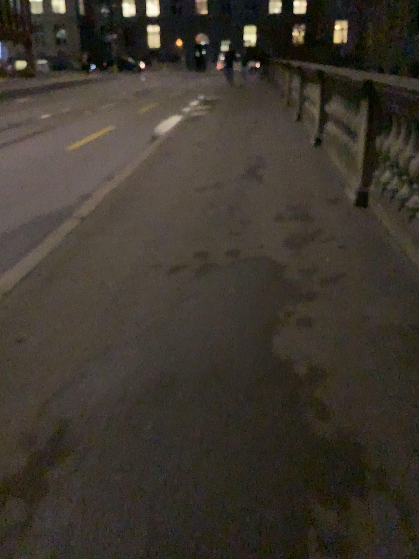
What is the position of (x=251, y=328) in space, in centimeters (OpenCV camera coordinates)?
(22, 25, 261)

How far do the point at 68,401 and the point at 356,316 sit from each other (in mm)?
1511

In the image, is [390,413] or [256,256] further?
[256,256]

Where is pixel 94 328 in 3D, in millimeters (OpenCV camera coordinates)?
(-613, 262, 2679)

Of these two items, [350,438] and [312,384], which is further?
[312,384]

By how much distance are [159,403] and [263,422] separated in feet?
1.42

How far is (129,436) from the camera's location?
189 centimetres

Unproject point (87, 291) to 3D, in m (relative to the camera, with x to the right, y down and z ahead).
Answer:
(-0.76, 0.07, 3.14)

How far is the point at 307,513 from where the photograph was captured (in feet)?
5.04

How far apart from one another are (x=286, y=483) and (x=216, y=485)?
0.76 feet

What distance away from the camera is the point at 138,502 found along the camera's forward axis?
5.27ft

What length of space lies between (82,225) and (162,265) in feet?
4.38

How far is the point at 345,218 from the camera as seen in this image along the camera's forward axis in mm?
4244

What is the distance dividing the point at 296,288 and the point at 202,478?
1569mm

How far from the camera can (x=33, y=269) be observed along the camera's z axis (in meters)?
3.51

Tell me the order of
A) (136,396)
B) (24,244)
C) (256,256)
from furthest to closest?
(24,244), (256,256), (136,396)

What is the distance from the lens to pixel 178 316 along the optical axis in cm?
277

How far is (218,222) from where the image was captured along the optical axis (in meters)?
4.33

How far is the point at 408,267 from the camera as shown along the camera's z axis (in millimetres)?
3195

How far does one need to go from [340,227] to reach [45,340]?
2488mm

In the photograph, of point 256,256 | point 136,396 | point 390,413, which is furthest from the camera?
point 256,256

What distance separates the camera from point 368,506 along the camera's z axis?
5.10 ft
